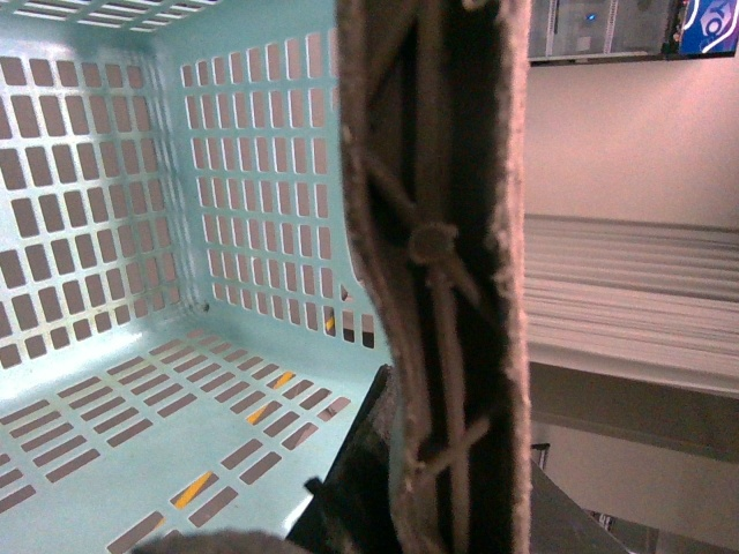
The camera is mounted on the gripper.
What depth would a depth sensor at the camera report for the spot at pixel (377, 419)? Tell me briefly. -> Maybe 7 centimetres.
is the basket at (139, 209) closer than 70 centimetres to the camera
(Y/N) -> Y
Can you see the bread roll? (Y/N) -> N
